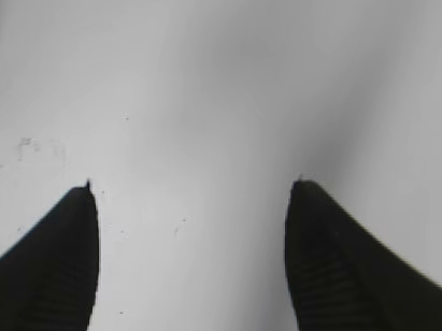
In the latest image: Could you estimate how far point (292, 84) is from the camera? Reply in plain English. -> Its depth is about 34 cm.
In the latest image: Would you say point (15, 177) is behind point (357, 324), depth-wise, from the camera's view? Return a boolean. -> True
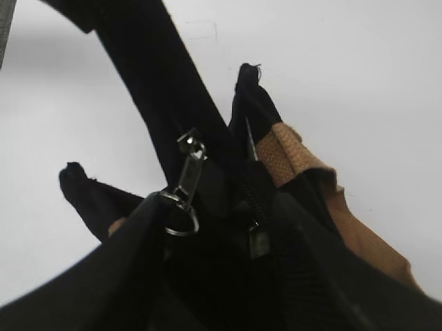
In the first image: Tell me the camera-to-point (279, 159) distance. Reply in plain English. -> About 35 cm from the camera.
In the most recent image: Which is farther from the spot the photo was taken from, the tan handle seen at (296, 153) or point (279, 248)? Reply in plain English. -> That would be the tan handle seen at (296, 153).
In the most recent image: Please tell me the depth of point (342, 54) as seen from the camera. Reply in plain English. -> I'd estimate 40 cm.
